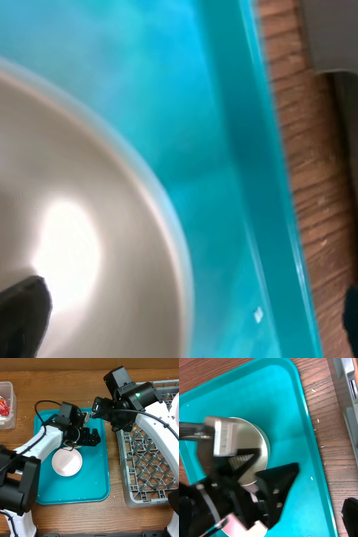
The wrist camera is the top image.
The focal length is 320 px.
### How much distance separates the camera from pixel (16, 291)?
~83 mm.

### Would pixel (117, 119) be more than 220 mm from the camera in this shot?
No.

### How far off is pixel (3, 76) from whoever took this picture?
~101 mm.

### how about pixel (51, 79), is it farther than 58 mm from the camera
Yes.

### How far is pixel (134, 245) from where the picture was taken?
~126 mm.

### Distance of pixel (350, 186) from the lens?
~182 mm.

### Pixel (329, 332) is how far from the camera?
~191 mm.

